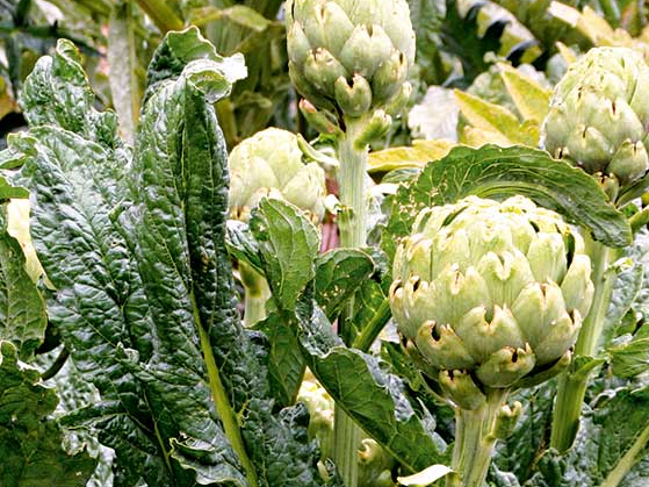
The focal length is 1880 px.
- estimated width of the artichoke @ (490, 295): 10.4cm
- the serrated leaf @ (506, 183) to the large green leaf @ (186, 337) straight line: 21.0cm
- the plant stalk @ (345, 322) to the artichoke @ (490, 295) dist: 23.2cm
